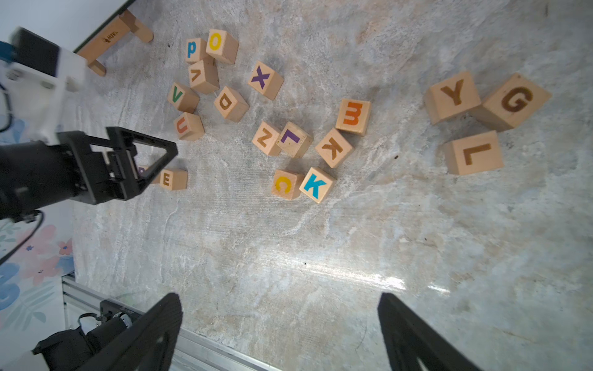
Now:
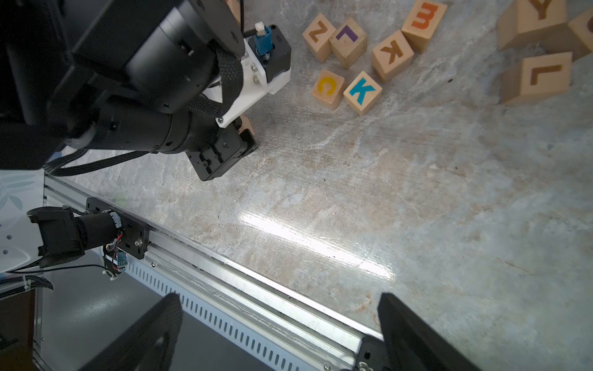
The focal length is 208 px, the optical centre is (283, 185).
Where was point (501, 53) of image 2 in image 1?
[436, 127]
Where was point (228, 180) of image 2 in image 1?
[218, 272]
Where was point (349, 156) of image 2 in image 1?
[322, 238]
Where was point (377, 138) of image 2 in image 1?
[343, 219]
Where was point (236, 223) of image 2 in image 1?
[234, 314]
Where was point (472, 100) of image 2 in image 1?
[421, 172]
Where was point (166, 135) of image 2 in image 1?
moved
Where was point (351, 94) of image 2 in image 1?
[306, 189]
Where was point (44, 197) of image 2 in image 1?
[64, 303]
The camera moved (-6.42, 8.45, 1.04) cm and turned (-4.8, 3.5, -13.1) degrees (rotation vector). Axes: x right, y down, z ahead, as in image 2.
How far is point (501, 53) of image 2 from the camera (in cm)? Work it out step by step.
Same point in image 1: (436, 127)
Lens distortion: small, but non-square pixels can throw off triangulation
Estimated depth ≈ 20.7 cm
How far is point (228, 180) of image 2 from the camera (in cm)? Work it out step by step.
Same point in image 1: (218, 272)
Lens distortion: small, but non-square pixels can throw off triangulation
Estimated depth ≈ 33.8 cm
